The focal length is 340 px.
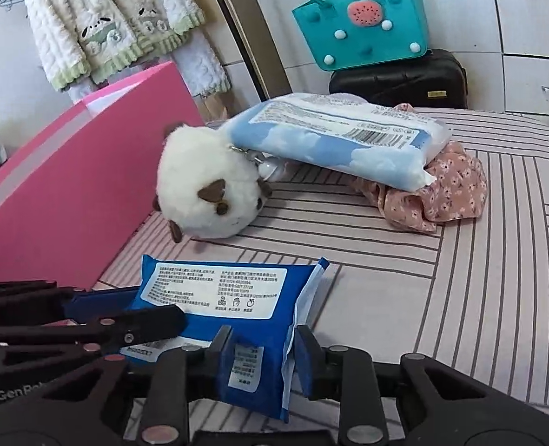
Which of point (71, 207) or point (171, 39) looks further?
point (171, 39)

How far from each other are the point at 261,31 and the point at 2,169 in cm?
117.8

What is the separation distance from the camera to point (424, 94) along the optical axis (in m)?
0.755

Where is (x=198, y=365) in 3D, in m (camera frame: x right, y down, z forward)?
(-0.023, 0.043, 0.096)

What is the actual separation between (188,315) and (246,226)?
0.102 metres

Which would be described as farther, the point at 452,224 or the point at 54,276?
the point at 54,276

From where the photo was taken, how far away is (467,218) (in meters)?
0.198

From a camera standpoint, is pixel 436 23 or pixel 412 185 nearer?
pixel 412 185

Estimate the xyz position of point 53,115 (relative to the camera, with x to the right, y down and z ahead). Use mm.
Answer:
(-1039, -540, 1352)

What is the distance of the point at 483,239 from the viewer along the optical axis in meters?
0.183

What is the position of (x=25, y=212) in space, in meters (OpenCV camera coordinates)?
(-0.186, -0.013, 0.211)

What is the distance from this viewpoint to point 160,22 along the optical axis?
1.020 meters

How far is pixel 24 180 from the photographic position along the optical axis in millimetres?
209

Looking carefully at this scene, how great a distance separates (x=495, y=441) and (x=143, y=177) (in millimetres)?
329

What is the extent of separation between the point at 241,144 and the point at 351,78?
70.7 centimetres

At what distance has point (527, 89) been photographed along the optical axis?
0.782 m

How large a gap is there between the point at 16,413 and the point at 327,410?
0.428 ft

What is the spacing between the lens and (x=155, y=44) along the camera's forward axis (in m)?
1.019

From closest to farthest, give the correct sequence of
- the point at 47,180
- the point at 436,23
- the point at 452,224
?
the point at 452,224 < the point at 47,180 < the point at 436,23

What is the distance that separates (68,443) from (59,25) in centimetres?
113.8

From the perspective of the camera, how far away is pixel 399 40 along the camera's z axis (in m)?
0.727

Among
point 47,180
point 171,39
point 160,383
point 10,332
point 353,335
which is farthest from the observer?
point 171,39

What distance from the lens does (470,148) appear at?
249 millimetres
